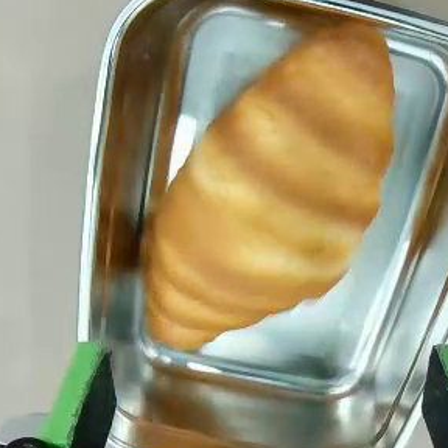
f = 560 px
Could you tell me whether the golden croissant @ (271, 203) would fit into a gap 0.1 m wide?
Yes
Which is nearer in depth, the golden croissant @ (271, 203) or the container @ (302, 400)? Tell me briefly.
Pretty sure it's the golden croissant.
